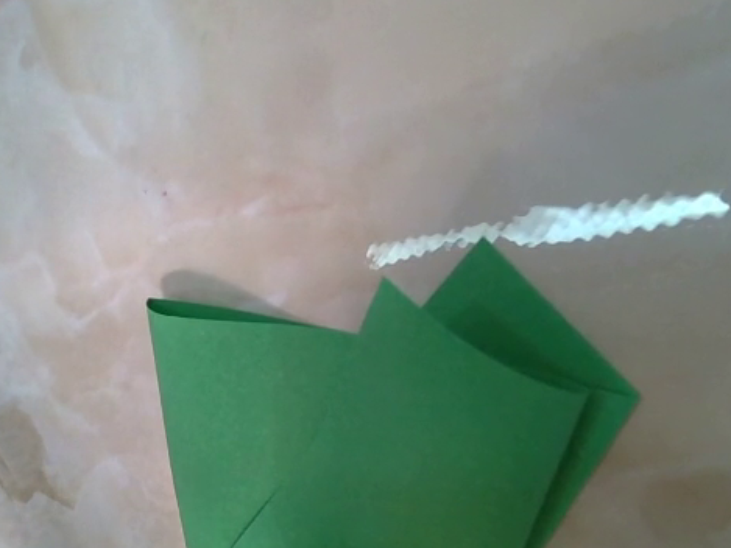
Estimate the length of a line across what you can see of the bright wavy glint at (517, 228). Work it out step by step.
Actual size ~ 3.6 cm
Edges: (368, 249), (724, 201)
Size in the image = sqrt((724 - 368)**2 + (249 - 201)**2) = 359 px
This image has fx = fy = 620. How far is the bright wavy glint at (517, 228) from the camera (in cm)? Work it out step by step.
Distance = focal length * actual size / size in the image = 620 * 3.6 / 359 = 6.2 cm
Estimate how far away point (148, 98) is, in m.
0.086
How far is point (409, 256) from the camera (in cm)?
6.9
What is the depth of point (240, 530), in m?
0.103
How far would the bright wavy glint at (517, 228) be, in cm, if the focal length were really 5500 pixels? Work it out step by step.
Distance = focal length * actual size / size in the image = 5500 * 3.6 / 359 = 55.2 cm
